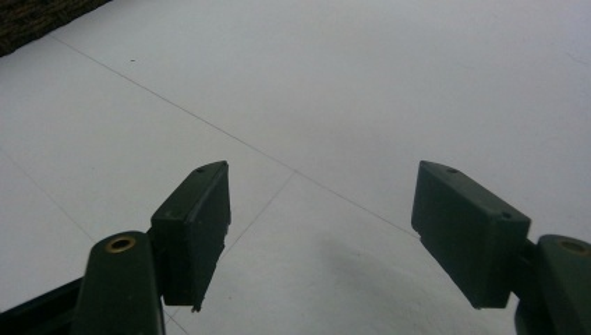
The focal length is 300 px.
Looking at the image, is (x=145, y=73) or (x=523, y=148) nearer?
(x=523, y=148)

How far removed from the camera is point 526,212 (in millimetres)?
144

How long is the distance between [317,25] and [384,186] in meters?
0.16

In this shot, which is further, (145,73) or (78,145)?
(145,73)

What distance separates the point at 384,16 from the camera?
0.836 ft

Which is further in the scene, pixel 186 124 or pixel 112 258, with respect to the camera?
pixel 186 124

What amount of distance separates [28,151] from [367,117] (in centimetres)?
22.0

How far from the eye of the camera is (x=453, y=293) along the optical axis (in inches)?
4.97

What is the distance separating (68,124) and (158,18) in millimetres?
137

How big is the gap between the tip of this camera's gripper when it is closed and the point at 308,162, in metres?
0.06

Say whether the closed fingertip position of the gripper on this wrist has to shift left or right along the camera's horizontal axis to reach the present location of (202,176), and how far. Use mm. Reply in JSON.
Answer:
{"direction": "left", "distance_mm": 36}

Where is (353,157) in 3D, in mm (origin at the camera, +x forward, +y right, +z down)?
(173, 34, -6)

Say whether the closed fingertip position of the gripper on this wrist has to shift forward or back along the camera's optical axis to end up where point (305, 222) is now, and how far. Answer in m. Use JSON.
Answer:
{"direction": "forward", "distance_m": 0.039}

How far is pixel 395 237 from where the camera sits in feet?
0.47

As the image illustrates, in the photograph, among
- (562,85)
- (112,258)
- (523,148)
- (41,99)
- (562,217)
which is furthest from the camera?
(41,99)

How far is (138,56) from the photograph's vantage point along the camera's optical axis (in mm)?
249

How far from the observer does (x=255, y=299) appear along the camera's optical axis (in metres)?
0.13

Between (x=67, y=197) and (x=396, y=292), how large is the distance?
0.18 m

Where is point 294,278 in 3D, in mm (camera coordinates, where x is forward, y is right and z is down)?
(136, 0, 50)

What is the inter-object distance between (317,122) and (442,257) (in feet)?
0.40

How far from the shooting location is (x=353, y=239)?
0.14 meters

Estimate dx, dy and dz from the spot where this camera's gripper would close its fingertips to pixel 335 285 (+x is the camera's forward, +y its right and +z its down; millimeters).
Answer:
(20, 9, 43)

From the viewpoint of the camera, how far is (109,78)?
0.23 meters

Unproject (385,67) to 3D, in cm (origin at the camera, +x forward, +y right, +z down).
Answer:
(21.6, 6.5, -7.2)

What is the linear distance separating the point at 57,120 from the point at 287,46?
176mm

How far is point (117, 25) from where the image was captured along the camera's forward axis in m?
0.28

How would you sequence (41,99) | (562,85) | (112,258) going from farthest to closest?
(41,99) > (562,85) > (112,258)
